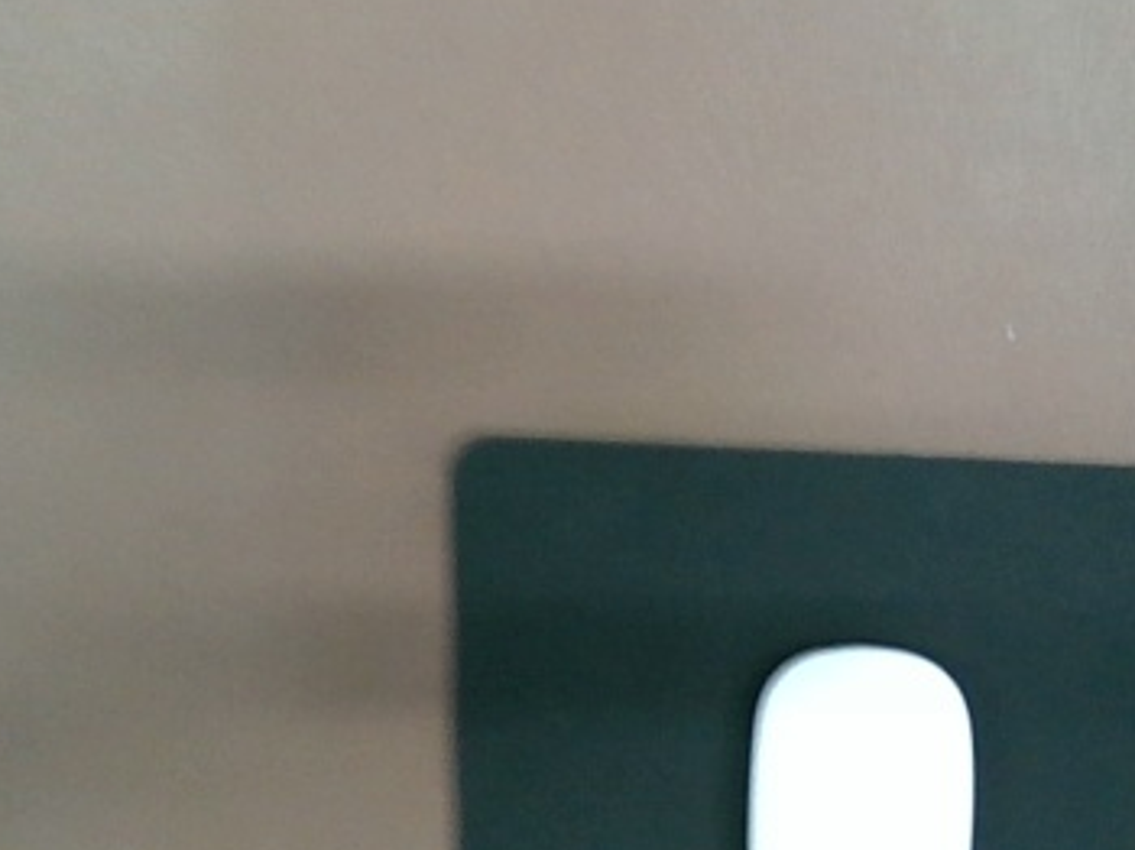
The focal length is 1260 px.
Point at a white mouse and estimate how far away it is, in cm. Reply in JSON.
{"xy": [864, 770], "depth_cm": 33.8}
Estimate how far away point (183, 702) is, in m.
0.36
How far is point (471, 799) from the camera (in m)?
0.36
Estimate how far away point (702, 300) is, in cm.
32.4
